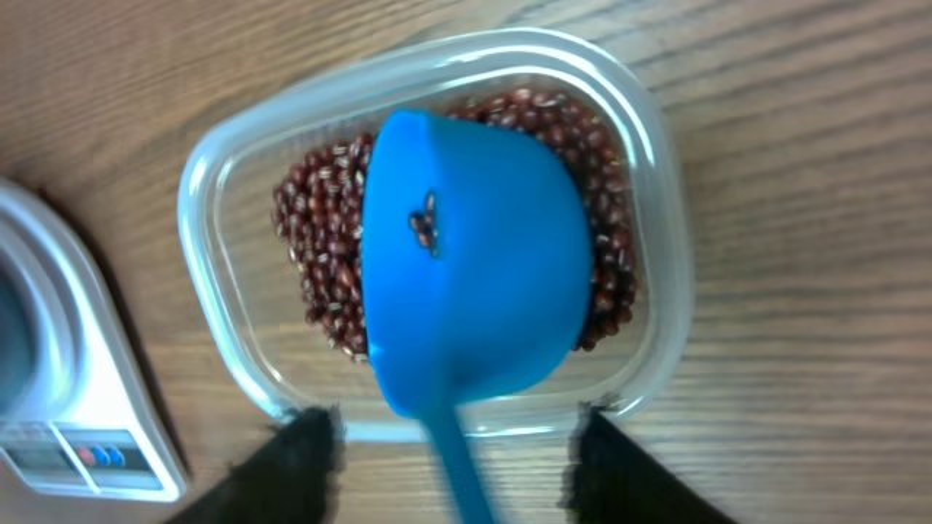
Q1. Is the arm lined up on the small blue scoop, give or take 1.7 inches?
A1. Yes

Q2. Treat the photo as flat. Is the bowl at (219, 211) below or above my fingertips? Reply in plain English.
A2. The bowl at (219, 211) appears above the fingertips in the photo.

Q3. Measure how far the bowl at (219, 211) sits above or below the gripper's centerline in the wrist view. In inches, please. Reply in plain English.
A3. Approximately 0.7 inches up.

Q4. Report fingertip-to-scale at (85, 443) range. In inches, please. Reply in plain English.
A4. The scale is 13.2 inches away.

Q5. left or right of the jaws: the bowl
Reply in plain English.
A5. My answer: left.

